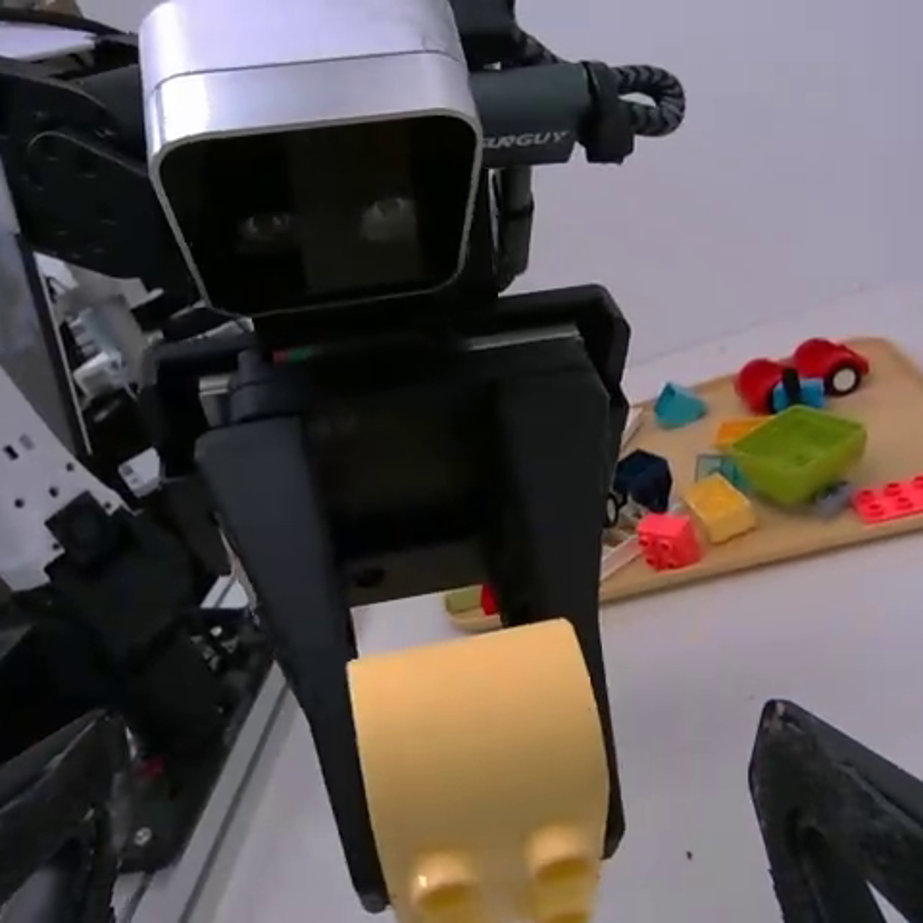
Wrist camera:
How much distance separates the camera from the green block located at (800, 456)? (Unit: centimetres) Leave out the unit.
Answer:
50.9
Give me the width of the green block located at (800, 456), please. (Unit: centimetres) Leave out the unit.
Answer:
7.8
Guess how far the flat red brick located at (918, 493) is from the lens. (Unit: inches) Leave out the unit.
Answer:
18.0
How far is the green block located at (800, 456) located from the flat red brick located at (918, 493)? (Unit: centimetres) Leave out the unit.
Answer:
7.4
